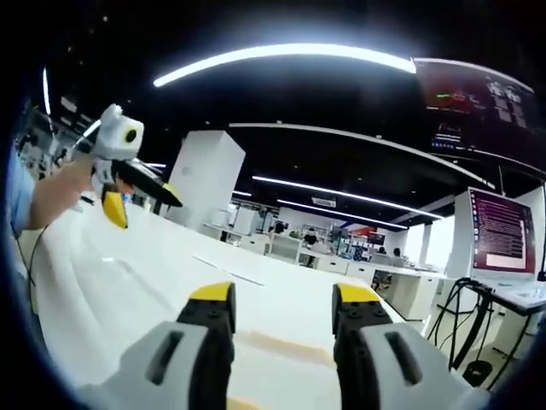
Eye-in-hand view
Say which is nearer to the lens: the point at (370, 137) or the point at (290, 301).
the point at (290, 301)
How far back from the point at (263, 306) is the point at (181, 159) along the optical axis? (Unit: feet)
9.6 ft
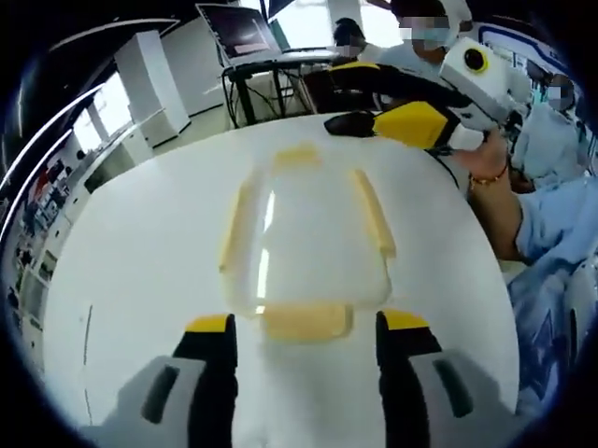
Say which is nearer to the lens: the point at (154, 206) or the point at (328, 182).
the point at (328, 182)
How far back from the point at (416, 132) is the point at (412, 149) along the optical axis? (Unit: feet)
0.6 ft
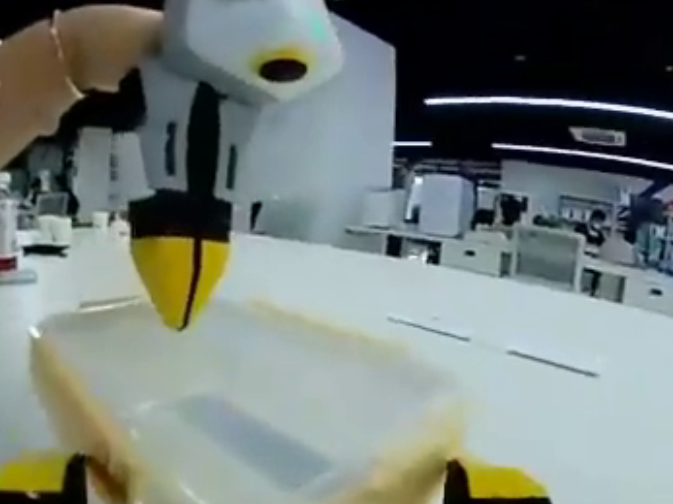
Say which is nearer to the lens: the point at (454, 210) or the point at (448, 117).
the point at (454, 210)
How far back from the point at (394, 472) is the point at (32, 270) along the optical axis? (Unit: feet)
1.7 ft
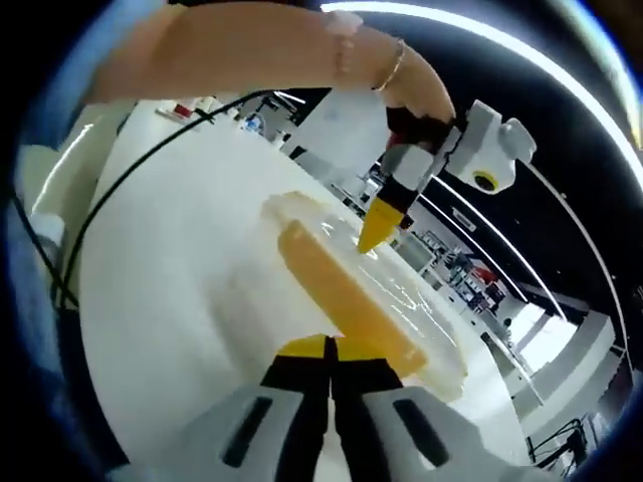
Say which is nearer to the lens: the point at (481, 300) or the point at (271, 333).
the point at (271, 333)
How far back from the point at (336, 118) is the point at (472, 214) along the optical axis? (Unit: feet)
3.8 ft
